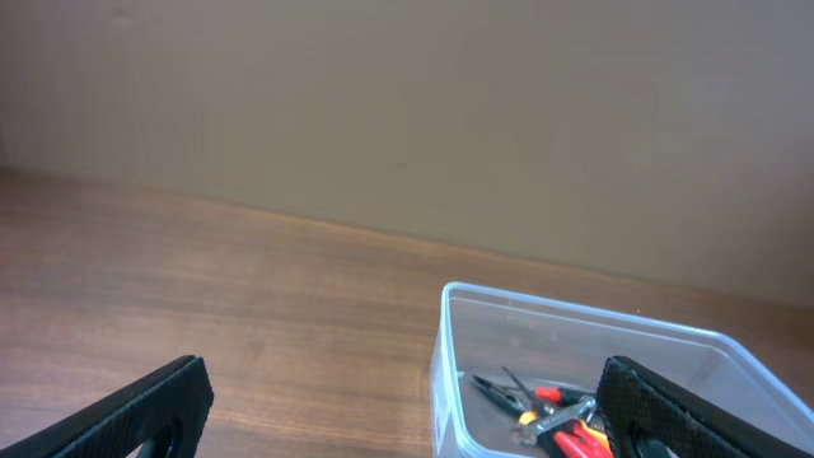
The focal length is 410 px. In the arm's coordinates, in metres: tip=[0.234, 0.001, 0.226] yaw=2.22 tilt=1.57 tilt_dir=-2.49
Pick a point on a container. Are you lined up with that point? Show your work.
Container: pixel (541, 336)
Where the gripper would land if it went straight down: below the picture
Gap right in the picture ≈ 0.173 m
Gap up in the picture ≈ 0.251 m
Picture right, in the arm's axes = (cos(yaw), sin(yaw)) = (cos(2.22), sin(2.22)) = (-0.605, 0.797)
Picture up, in the arm's axes = (-sin(yaw), cos(yaw)) = (-0.797, -0.605)
Move = gap right * picture right + gap up * picture up = 0.173 * (-0.605, 0.797) + 0.251 * (-0.797, -0.605) = (-0.305, -0.014) m
Target = tip + move = (0.234, 0.001) + (-0.305, -0.014) = (-0.071, -0.013) m
Length of the move = sqrt((-0.305)^2 + (-0.014)^2) = 0.305 m
Lined up (within 0.02 m)? 0.305 >= 0.02, so no
